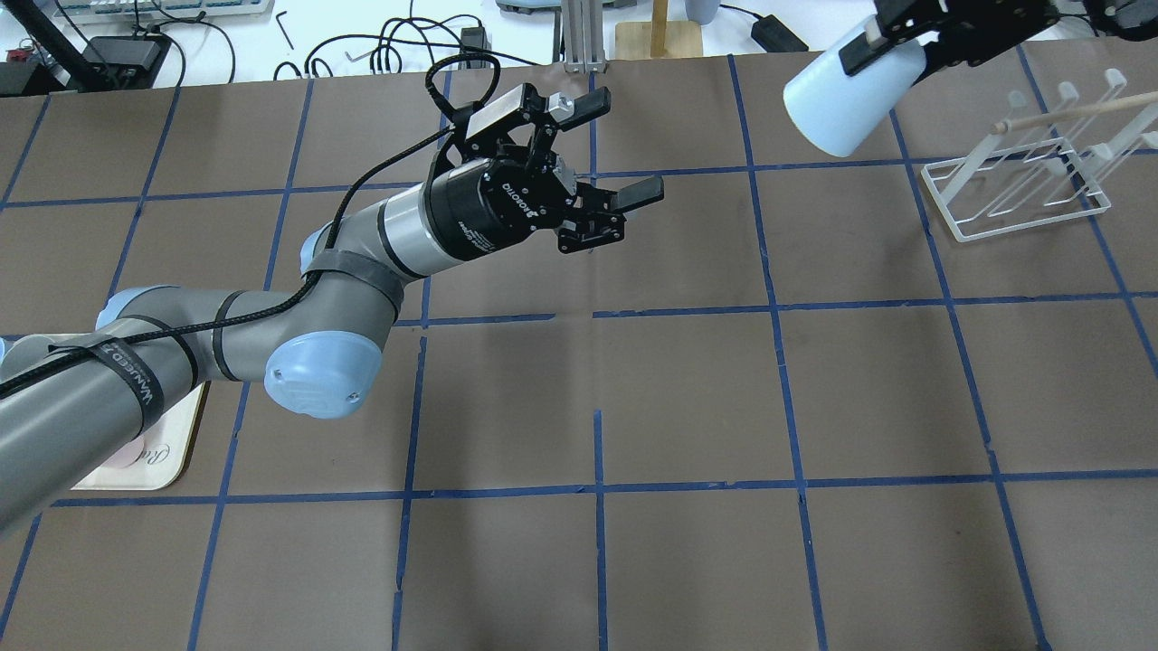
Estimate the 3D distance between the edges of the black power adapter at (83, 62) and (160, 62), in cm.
13.5
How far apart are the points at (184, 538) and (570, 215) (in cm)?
67.0
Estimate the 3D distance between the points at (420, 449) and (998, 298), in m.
0.805
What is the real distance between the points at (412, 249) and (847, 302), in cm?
61.4
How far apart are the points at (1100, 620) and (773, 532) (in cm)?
35.7
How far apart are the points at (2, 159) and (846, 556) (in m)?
1.441
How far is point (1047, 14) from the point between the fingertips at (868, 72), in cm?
11.4
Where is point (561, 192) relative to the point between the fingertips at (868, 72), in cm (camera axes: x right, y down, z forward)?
-23.6, 9.0, 0.6
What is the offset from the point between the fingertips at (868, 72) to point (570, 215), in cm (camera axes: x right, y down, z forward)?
-22.9, 10.7, 1.8
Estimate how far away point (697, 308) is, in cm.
87.9
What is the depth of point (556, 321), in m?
0.883
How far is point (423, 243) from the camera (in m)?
0.511
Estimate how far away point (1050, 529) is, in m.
0.743
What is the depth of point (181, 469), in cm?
82.3
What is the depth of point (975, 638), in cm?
69.8
